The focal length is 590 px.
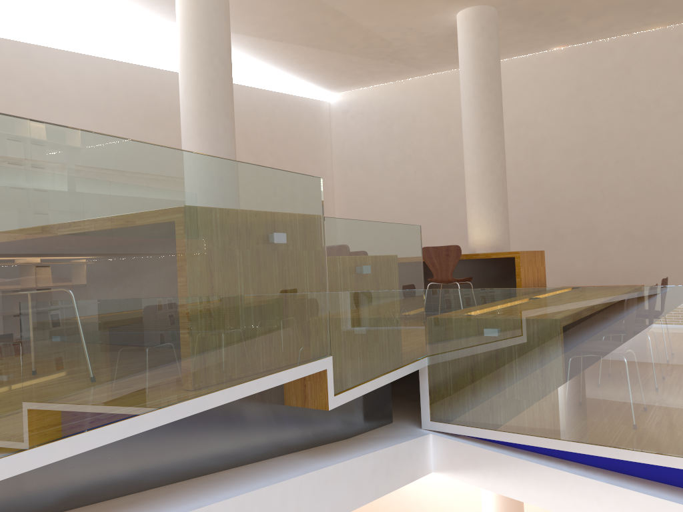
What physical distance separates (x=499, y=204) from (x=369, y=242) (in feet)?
11.6

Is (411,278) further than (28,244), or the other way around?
(411,278)

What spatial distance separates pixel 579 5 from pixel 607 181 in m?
2.05

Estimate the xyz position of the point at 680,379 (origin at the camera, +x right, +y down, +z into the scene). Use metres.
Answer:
(1.52, 0.55, 2.65)

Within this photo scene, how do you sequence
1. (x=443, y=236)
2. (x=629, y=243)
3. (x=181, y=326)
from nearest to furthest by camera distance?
(x=181, y=326) → (x=629, y=243) → (x=443, y=236)

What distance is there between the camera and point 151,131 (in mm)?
6411

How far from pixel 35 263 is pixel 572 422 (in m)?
2.56

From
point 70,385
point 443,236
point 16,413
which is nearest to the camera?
point 16,413

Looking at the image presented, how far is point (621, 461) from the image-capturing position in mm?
2929

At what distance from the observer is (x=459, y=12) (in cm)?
624

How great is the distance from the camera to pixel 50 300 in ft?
4.65

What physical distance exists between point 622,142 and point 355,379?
18.5ft

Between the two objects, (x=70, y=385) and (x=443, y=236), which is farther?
(x=443, y=236)

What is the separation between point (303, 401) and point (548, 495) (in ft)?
4.59

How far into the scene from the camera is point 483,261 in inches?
237

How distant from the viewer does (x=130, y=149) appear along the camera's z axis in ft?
5.41

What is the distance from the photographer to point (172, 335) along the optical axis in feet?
5.74

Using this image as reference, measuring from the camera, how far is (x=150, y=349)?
1676 millimetres

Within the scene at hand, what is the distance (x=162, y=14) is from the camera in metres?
6.08

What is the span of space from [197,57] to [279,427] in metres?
3.17

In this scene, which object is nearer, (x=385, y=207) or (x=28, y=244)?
(x=28, y=244)

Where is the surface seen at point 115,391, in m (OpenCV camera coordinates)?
(-0.60, 0.36, 1.57)

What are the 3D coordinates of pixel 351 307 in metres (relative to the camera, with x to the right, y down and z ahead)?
(0.05, 0.23, 2.71)
